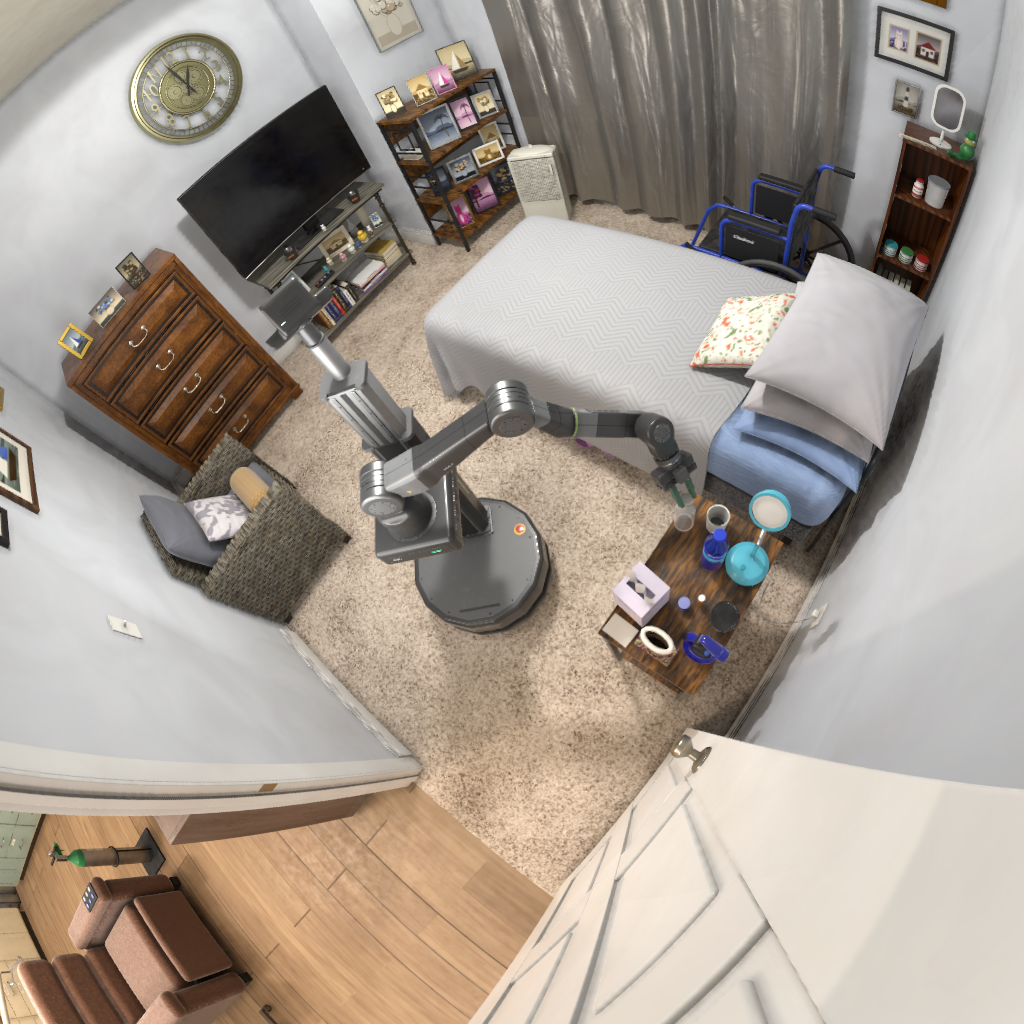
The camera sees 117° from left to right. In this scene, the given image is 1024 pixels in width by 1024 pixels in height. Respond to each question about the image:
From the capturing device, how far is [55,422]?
75.05 inches

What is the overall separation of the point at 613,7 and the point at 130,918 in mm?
5297

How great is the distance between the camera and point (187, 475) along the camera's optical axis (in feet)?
10.197

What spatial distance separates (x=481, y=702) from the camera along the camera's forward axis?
6.617 feet

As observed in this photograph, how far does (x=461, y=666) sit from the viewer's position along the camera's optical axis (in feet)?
6.901

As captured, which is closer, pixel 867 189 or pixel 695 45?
pixel 695 45

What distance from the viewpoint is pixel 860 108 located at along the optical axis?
1.408 meters

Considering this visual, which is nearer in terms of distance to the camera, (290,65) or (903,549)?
(903,549)

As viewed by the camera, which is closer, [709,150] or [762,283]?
[762,283]

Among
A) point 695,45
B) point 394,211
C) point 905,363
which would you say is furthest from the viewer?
point 394,211

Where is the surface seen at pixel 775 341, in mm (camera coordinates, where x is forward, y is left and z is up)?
(1225, -740, 479)

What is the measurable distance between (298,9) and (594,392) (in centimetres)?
290.2

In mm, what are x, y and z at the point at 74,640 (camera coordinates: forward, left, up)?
(910, 1114, -327)

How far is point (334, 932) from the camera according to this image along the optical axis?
5.575 ft

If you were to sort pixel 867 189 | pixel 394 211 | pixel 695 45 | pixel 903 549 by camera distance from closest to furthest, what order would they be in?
pixel 903 549, pixel 695 45, pixel 867 189, pixel 394 211

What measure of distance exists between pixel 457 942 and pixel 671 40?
4.288m

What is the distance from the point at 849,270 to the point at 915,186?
105.9cm

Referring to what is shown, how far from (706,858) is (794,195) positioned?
2.928 meters

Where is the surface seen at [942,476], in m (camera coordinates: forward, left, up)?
(0.791, -0.913, 0.075)

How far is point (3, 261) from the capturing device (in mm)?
1421

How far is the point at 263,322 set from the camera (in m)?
3.047

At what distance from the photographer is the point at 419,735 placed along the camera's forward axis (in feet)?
6.638

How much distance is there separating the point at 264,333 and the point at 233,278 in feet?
1.619
